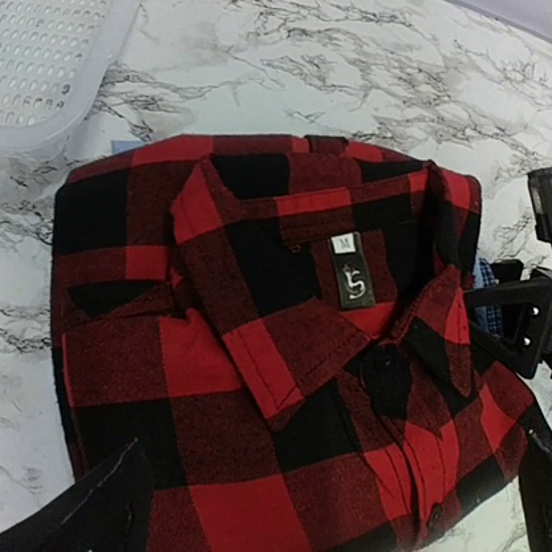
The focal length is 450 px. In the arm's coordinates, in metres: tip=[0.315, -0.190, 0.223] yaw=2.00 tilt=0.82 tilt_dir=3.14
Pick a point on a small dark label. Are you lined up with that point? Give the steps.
Small dark label: at (348, 256)
Going straight down, the gripper lands at: (253, 432)
Error right in the picture ≈ 0.050 m
Error up in the picture ≈ 0.081 m
Picture right, in the arm's axes = (cos(yaw), sin(yaw)) = (cos(2.00), sin(2.00)) = (-0.416, 0.909)
Picture up, in the arm's axes = (-sin(yaw), cos(yaw)) = (-0.909, -0.416)
Move = error right × picture right + error up × picture up = 0.050 × (-0.416, 0.909) + 0.081 × (-0.909, -0.416) = (-0.094, 0.012) m
New position = tip + move = (0.315, -0.190) + (-0.094, 0.012) = (0.221, -0.178) m
Length of the move = √((-0.094)² + 0.012²) = 0.095 m
Lined up (within 0.02 m)? 0.095 ≥ 0.02, so no
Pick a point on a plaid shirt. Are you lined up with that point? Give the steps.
Plaid shirt: at (299, 422)
Going straight down, the gripper lands at: (253, 432)
Error right in the picture ≈ 0.020 m
Error up in the picture ≈ 0.004 m
Picture right, in the arm's axes = (cos(yaw), sin(yaw)) = (cos(2.00), sin(2.00)) = (-0.416, 0.909)
Picture up, in the arm's axes = (-sin(yaw), cos(yaw)) = (-0.909, -0.416)
Move = error right × picture right + error up × picture up = 0.020 × (-0.416, 0.909) + 0.004 × (-0.909, -0.416) = (-0.012, 0.017) m
New position = tip + move = (0.315, -0.190) + (-0.012, 0.017) = (0.303, -0.173) m
Length of the move = √((-0.012)² + 0.017²) = 0.021 m
Lined up (within 0.02 m)? 0.021 ≥ 0.02, so no
